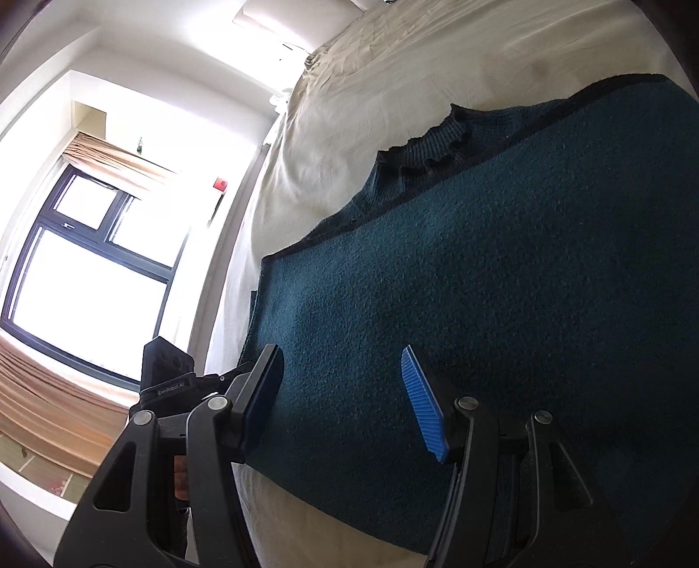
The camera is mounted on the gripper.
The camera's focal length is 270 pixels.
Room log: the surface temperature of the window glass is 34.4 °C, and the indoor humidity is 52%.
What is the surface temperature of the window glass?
The surface temperature of the window glass is 34.4 °C.
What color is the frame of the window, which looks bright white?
The window frame is dark, not bright white.
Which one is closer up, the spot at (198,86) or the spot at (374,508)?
the spot at (374,508)
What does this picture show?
A dark teal knit garment lies spread out on a pale cloth surface, with black gripper parts in the foreground and a bright window with curtains to the left.
